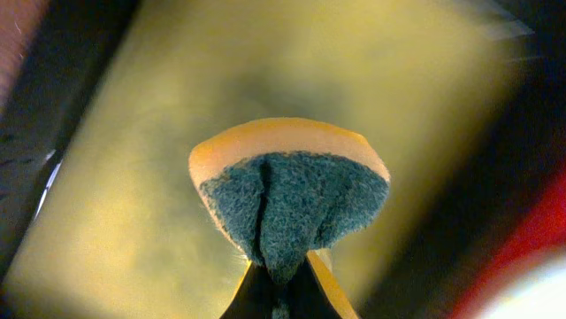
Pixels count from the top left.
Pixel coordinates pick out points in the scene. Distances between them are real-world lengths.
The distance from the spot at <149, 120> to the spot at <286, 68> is 7 centimeters.
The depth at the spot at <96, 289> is 15 centimeters.
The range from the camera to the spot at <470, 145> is 16 centimeters.
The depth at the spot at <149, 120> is 14 centimeters.
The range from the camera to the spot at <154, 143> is 14 centimeters.
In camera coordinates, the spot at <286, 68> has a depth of 14 centimeters.
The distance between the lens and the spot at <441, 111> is 16 centimeters.
